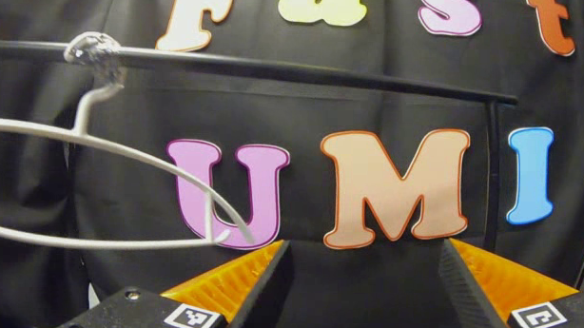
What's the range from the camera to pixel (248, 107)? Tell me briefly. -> Maybe 23.9 inches.
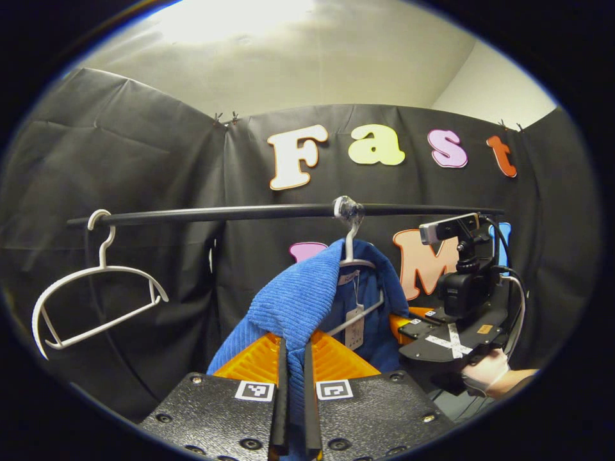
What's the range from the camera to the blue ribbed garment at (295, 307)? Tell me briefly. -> Maybe 5.6 inches.
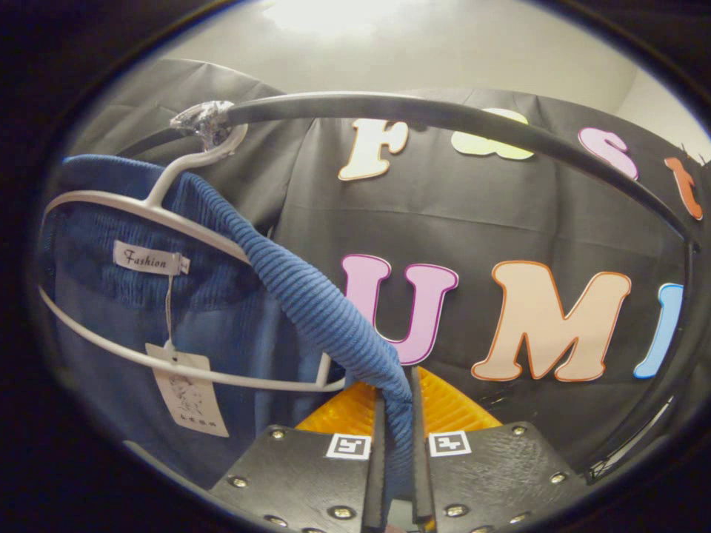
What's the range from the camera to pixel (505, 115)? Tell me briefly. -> Maybe 18.2 inches.
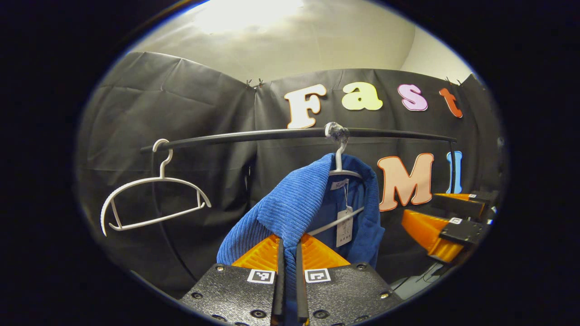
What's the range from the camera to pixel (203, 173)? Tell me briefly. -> Maybe 24.4 inches.
